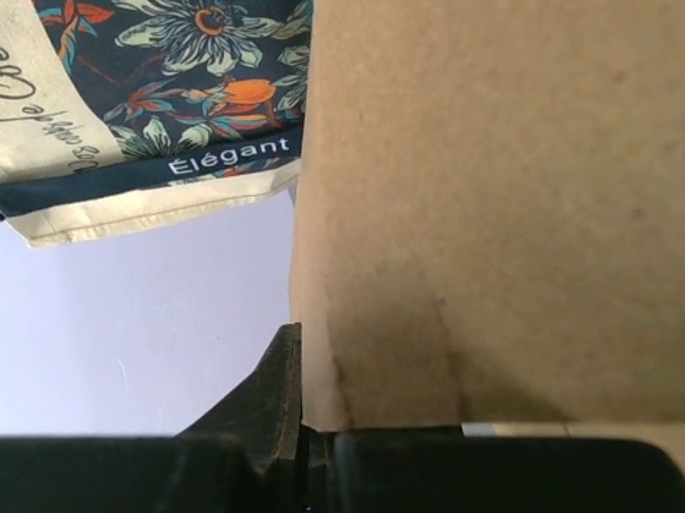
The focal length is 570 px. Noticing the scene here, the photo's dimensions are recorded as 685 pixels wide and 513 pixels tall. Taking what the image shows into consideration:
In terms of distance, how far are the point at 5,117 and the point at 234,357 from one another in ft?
1.703

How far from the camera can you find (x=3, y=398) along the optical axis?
0.727 meters

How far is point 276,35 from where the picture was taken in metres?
0.308

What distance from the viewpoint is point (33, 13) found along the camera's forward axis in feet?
0.836

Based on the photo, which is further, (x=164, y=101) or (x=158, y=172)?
(x=158, y=172)

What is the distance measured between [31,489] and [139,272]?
0.810 metres

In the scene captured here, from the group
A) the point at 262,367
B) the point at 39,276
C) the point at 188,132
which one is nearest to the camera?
the point at 262,367

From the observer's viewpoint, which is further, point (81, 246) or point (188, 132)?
point (81, 246)

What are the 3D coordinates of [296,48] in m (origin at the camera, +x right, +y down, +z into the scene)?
(-0.026, -0.118, 0.326)

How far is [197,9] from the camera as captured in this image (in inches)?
10.94

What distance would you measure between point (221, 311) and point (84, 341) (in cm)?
19.2

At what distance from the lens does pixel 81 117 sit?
32.1cm

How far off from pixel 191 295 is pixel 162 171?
418 millimetres

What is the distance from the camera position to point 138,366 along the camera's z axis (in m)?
0.753

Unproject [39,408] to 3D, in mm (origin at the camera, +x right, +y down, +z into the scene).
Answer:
(-404, 202, 726)

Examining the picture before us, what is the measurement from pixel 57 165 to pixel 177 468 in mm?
403

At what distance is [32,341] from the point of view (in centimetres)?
75.3

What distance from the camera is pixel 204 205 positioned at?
1.550 ft

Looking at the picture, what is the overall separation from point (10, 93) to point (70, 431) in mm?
573

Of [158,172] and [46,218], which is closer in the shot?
[158,172]

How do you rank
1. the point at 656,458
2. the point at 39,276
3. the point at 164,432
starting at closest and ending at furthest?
the point at 656,458
the point at 164,432
the point at 39,276

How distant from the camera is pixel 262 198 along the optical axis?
1.616 feet

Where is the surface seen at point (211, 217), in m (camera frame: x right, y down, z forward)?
(-0.193, -0.057, 0.830)
